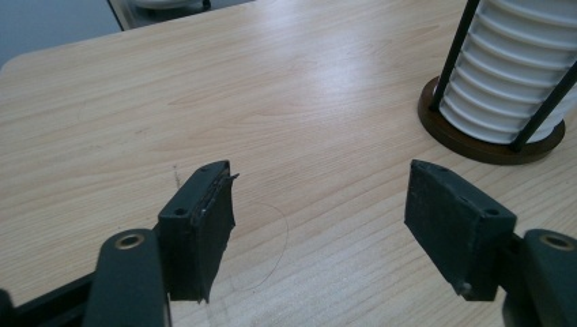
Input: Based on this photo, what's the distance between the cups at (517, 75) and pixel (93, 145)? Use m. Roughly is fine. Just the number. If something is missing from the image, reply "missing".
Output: 0.32
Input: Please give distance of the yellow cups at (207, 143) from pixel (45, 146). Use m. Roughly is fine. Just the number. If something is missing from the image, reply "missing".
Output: missing
